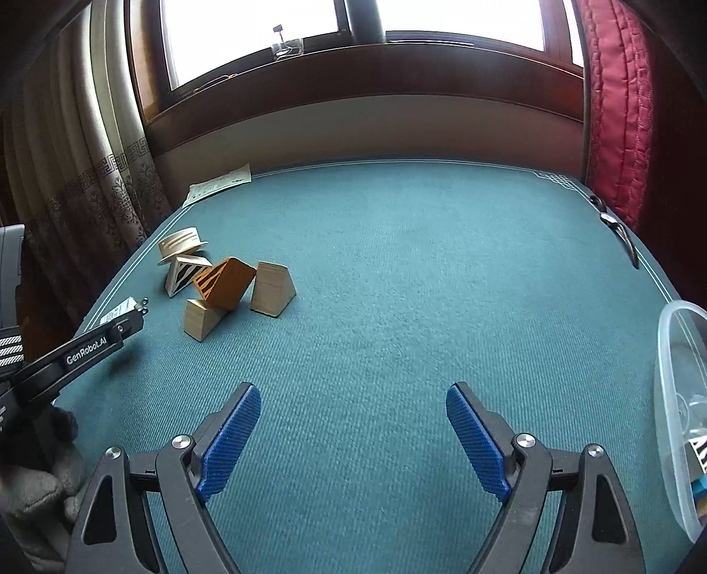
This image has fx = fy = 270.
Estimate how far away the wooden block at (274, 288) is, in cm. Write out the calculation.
Physical span ≈ 3.9 cm
Edges: (269, 315), (279, 265)
Apparent span = √((279 - 269)² + (315 - 265)²) = 51 px
Distance from the camera = focal length · physical span / apparent span = 270 · 3.9 / 51 = 20.6 cm
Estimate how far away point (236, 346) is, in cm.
18.5
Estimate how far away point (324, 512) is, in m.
0.107
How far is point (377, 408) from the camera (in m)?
0.143
